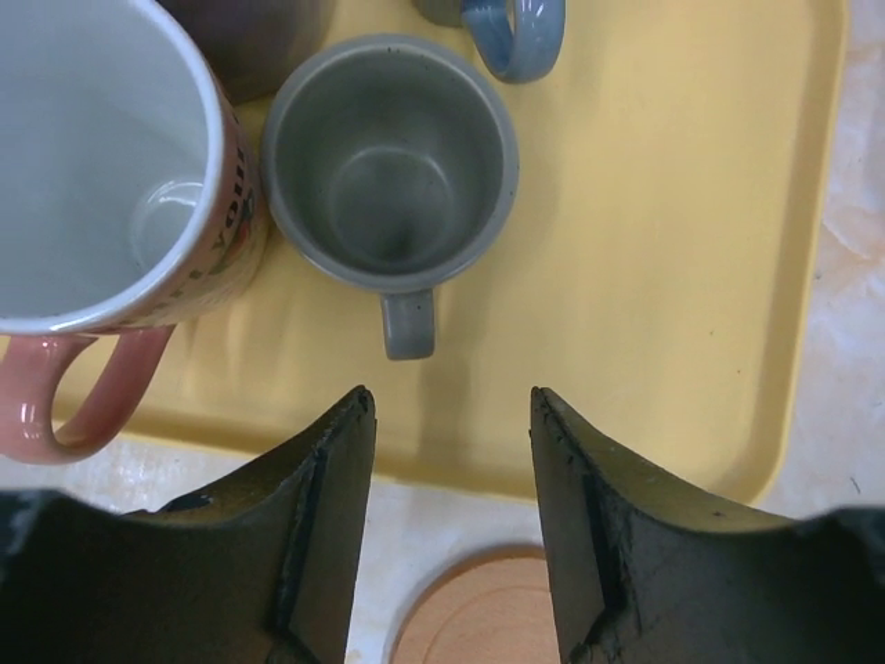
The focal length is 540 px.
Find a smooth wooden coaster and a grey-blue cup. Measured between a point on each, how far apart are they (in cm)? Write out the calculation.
Smooth wooden coaster: pixel (487, 612), depth ≈ 18.5 cm
Grey-blue cup: pixel (392, 158), depth ≈ 18.1 cm
Difference in the image plane ≈ 15.8 cm
Depth difference = 18.5 − 18.1 = 0.4 cm
Total distance = √(difference in the image plane² + depth difference²) = √(15.8² + 0.4²) = 15.8 cm
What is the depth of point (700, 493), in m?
0.080
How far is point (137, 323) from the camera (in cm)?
10.7
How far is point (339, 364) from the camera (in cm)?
18.6
